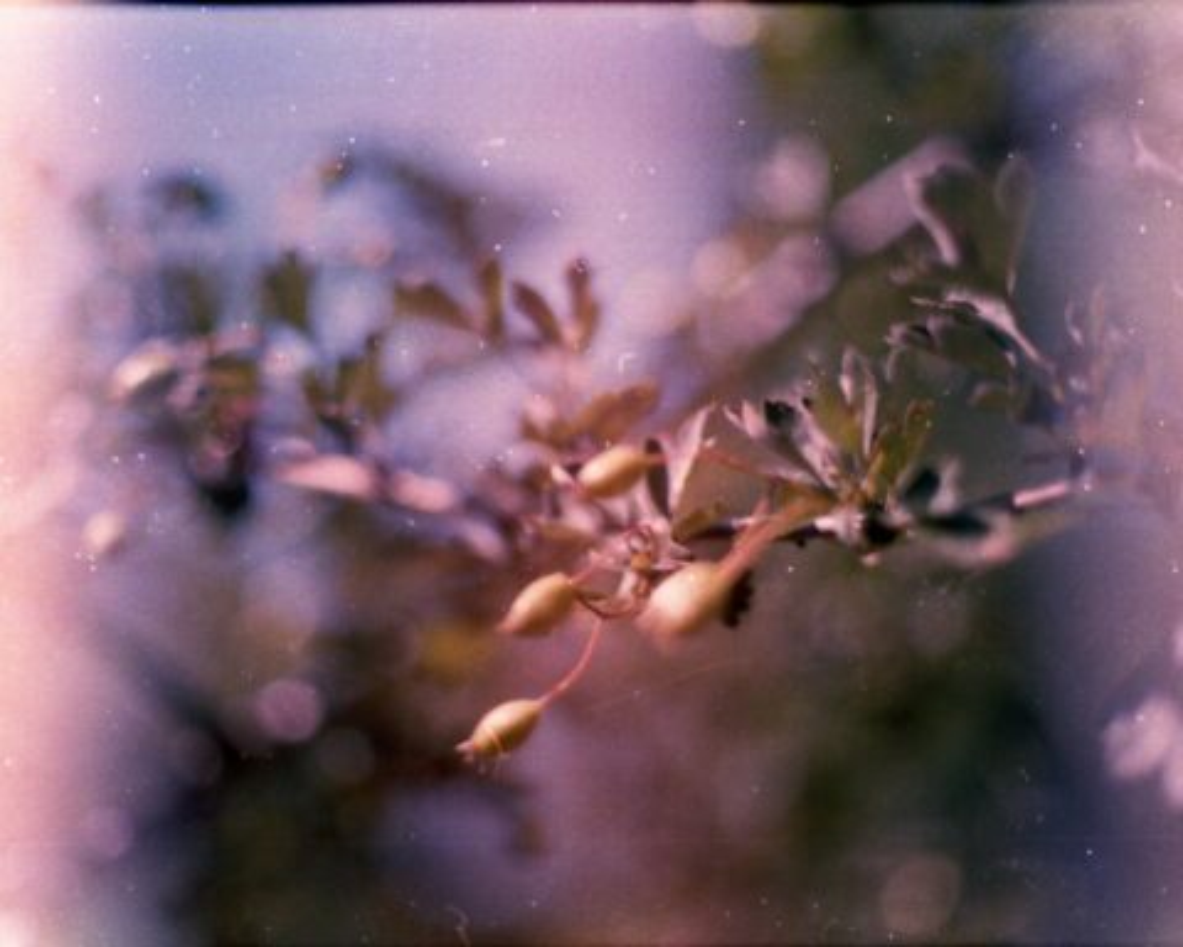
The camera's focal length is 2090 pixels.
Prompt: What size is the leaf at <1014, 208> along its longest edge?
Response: 1.3 centimeters

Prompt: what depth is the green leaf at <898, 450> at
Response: 18.7 centimeters

